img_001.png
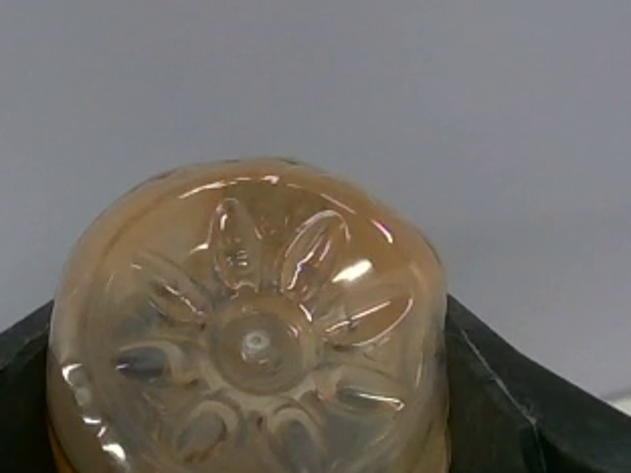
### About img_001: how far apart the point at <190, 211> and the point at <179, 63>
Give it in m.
~0.180 m

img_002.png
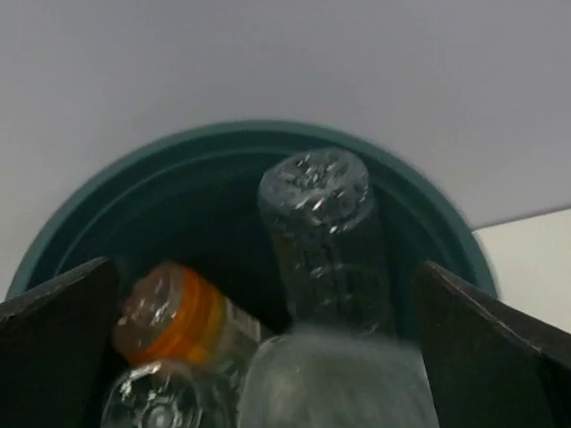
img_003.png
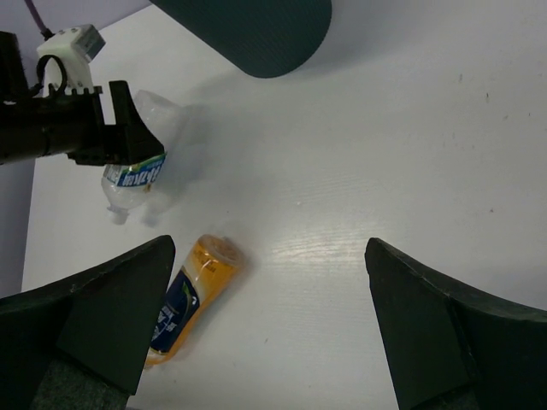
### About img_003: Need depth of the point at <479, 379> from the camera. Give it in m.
~0.064 m

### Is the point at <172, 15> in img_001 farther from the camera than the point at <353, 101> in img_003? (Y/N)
N

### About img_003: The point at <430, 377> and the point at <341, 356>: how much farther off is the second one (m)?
~0.293 m

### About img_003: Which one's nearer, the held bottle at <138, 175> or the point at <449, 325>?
the point at <449, 325>

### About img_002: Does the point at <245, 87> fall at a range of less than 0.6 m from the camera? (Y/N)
Y

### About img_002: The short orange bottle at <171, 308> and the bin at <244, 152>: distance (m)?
~0.098 m

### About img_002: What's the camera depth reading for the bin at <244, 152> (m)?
~0.302 m

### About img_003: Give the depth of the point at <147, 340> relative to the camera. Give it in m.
~0.124 m

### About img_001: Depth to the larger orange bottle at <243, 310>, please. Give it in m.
~0.121 m

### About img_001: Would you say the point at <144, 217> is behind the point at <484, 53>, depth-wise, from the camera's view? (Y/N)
N

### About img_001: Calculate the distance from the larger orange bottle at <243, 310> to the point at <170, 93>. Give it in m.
~0.197 m

